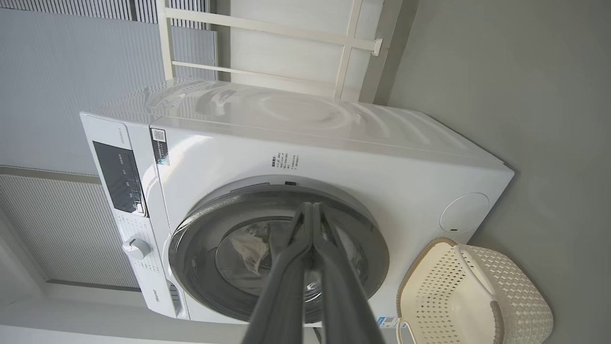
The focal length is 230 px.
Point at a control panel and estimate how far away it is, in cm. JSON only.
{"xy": [116, 177], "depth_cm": 42.6}
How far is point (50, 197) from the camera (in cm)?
142.0
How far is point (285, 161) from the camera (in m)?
0.402
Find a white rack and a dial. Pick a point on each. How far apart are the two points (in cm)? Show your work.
White rack: pixel (274, 27), depth ~ 95.7 cm
Dial: pixel (136, 248), depth ~ 49.5 cm
Difference in the image plane ~ 79.6 cm
Depth difference = 95.7 - 49.5 = 46.2 cm
Total distance = sqrt(difference in the image plane**2 + depth difference**2) = sqrt(79.6**2 + 46.2**2) = 92.0 cm
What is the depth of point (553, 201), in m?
0.378
